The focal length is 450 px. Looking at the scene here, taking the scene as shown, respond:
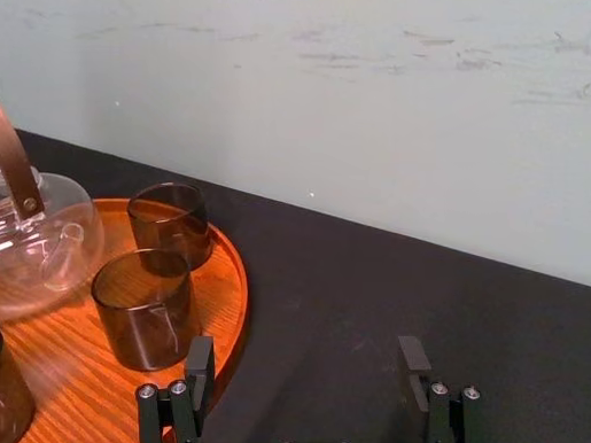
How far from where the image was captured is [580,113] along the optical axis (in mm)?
337

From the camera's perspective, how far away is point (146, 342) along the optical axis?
295mm

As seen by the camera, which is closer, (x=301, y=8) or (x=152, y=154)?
(x=301, y=8)

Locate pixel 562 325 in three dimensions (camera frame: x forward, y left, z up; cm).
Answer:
(34.4, -20.3, -7.9)

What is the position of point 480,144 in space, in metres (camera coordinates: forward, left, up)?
(0.384, -0.157, 0.066)

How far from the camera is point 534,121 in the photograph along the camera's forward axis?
0.35 metres

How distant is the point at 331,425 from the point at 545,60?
299mm

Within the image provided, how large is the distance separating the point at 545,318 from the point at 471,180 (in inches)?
5.08

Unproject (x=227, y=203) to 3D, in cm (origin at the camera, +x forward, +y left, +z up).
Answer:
(52.1, 7.8, 2.1)

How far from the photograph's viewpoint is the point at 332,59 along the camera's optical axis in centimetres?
41.7

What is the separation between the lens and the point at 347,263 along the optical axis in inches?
16.38

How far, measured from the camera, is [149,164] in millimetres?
628

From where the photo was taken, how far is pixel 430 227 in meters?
0.45

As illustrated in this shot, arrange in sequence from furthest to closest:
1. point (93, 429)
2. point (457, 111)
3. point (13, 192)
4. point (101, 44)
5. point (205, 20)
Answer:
point (101, 44), point (205, 20), point (457, 111), point (13, 192), point (93, 429)

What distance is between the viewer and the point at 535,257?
407 mm

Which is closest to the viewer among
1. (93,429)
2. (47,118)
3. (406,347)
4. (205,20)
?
(406,347)

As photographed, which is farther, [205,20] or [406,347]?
[205,20]

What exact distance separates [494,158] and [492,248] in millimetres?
89

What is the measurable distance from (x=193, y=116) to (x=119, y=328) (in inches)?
12.53

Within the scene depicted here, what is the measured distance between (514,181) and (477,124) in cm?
5.9

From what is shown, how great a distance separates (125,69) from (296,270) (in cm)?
35.5

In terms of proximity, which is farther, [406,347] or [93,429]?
[93,429]

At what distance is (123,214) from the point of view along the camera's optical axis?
48.8 centimetres
